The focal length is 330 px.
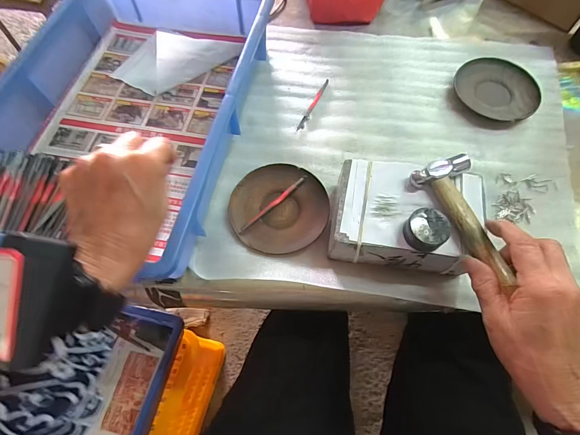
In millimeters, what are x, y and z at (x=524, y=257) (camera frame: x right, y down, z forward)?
(182, 31, 254)

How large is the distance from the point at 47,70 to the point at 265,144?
12.09 inches

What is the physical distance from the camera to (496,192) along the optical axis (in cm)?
40.6

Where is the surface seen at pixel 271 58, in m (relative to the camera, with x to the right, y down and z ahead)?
(-0.029, -0.248, 0.508)

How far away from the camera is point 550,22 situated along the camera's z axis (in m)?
0.539

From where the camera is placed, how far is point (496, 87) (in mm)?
469

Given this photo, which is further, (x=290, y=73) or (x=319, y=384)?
(x=290, y=73)

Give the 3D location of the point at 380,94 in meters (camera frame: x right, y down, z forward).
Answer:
(0.130, -0.175, 0.467)

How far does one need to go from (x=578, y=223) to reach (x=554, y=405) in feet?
0.836

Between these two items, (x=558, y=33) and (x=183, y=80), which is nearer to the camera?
(x=183, y=80)

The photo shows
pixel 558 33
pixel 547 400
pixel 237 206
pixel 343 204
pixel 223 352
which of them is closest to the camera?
pixel 547 400

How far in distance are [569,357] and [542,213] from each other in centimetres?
22.2

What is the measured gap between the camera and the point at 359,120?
1.477 ft

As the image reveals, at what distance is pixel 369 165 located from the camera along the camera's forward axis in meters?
0.348

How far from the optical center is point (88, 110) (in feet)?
1.511

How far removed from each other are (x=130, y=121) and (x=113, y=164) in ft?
0.867

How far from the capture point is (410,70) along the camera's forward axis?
1.621ft

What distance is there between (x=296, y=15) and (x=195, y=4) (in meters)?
0.171

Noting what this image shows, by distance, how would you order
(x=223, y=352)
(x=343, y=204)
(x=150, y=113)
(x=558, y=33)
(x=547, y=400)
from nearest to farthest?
(x=547, y=400)
(x=343, y=204)
(x=150, y=113)
(x=558, y=33)
(x=223, y=352)

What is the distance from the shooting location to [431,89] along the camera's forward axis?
1.558ft

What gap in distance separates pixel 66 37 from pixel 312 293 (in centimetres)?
48.3

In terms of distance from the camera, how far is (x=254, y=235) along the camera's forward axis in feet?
1.215

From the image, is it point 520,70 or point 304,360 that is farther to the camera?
point 520,70
